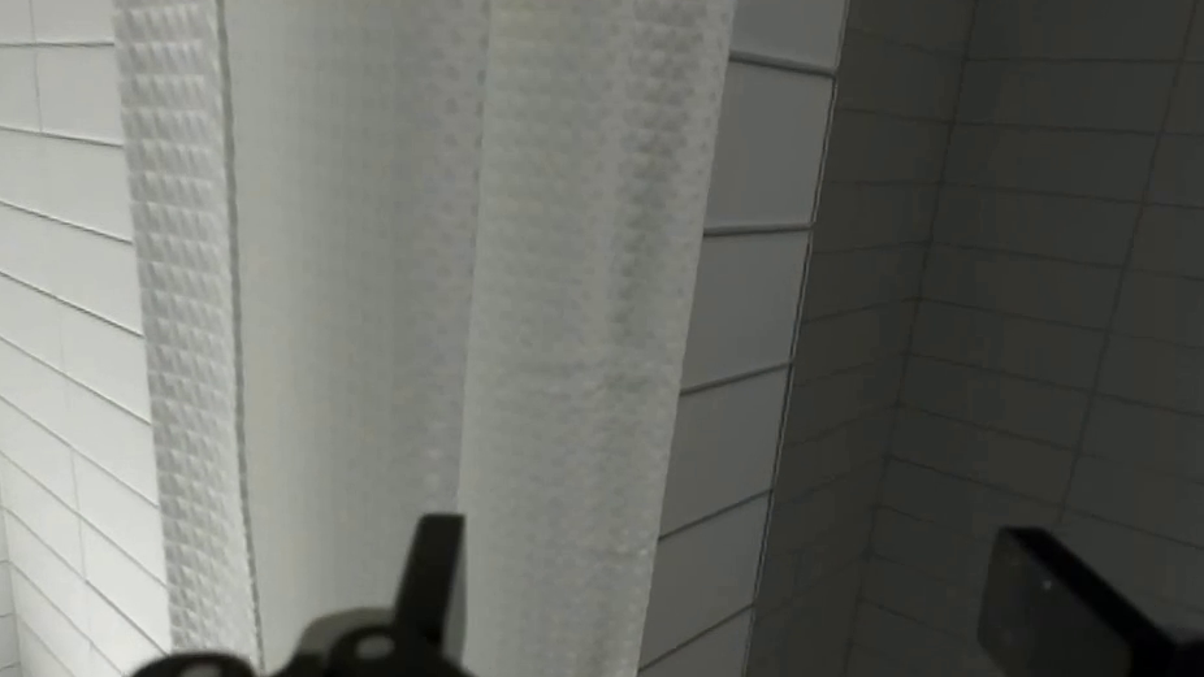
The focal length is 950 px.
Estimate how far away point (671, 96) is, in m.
0.355
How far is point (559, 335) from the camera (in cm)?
37.0
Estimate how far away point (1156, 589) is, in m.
1.106
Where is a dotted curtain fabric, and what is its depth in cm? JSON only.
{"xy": [421, 199], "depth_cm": 29.4}
